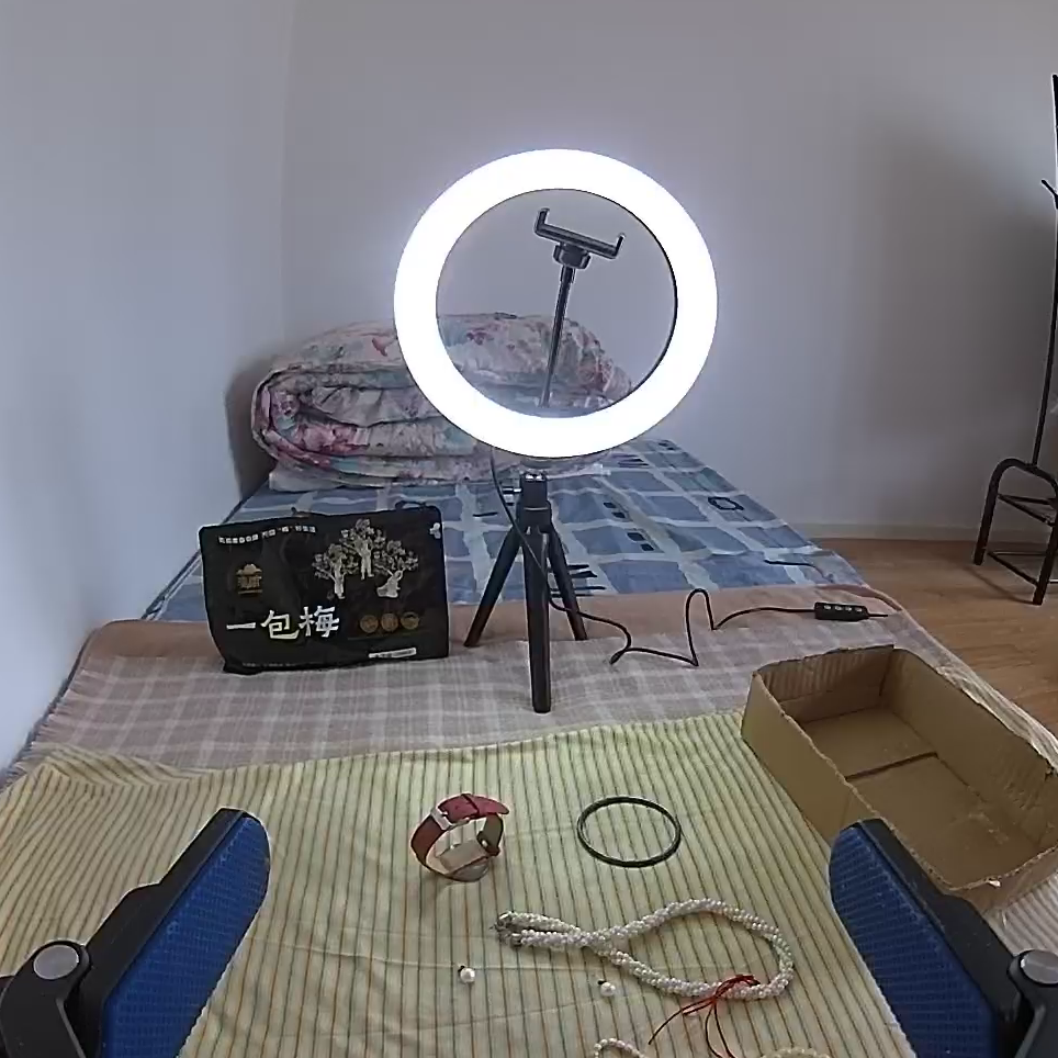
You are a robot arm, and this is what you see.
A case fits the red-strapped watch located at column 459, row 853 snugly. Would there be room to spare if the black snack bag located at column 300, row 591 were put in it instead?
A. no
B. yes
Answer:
A
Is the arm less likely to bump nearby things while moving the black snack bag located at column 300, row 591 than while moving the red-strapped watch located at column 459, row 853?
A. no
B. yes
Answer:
A
